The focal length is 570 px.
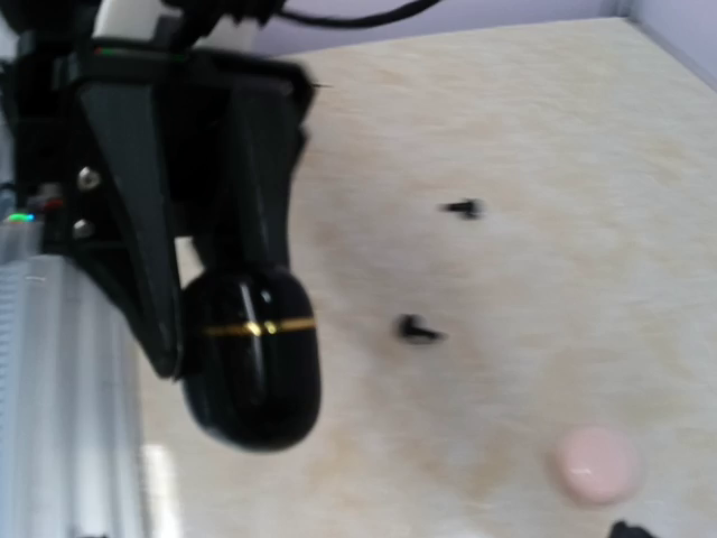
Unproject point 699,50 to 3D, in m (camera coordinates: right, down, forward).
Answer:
(0.475, -0.299, 0.683)

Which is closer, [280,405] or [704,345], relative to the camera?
[280,405]

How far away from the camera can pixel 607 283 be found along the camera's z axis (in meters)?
0.433

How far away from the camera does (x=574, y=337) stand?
1.311ft

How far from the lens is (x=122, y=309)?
0.509 feet

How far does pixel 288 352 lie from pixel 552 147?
49.6 centimetres

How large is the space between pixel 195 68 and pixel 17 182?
0.221 feet

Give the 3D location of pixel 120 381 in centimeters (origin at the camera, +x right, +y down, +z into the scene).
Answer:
(-16.5, 8.0, 38.6)

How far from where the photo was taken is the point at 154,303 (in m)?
0.134

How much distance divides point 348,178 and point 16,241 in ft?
1.035

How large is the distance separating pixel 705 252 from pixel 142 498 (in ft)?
1.574

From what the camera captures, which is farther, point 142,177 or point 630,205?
point 630,205

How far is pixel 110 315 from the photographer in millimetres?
425

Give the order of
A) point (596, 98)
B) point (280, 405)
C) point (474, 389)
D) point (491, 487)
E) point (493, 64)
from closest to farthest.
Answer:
point (280, 405), point (491, 487), point (474, 389), point (596, 98), point (493, 64)

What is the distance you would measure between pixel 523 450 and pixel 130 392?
0.268 metres

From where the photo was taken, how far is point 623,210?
486mm

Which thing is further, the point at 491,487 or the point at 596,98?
the point at 596,98

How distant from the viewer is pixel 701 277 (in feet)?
1.420

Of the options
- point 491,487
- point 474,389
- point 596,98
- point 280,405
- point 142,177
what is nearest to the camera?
point 280,405

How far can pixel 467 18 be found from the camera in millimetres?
771

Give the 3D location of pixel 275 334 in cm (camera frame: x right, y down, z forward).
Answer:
(-1.7, 1.4, 12.3)

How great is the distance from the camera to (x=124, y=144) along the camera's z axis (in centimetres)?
14.3
